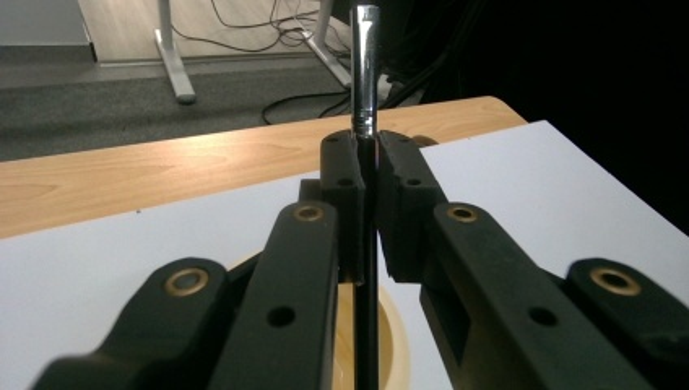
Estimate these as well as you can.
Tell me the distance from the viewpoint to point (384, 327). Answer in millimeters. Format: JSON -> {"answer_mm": 166}
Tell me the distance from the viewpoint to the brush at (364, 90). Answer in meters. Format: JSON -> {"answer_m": 0.107}
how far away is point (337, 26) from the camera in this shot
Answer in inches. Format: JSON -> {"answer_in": 86.8}
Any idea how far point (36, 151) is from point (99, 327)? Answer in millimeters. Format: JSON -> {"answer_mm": 1196}
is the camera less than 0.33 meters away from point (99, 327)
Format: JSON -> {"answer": true}
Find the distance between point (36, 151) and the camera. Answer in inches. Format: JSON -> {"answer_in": 42.6}
